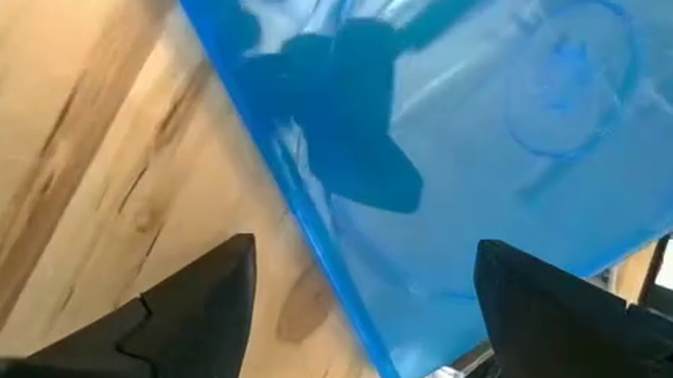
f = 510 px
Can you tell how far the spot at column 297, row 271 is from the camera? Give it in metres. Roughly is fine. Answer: It's 0.11 metres away.
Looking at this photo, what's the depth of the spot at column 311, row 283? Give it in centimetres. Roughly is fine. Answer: Close to 12 centimetres.
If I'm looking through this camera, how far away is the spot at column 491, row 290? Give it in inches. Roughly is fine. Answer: It's about 4 inches away.
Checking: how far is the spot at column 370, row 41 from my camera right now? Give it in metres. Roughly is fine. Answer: Depth: 0.10 metres.
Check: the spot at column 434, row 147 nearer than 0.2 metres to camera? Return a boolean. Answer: True
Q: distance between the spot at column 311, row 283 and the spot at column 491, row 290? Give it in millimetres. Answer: 41 millimetres
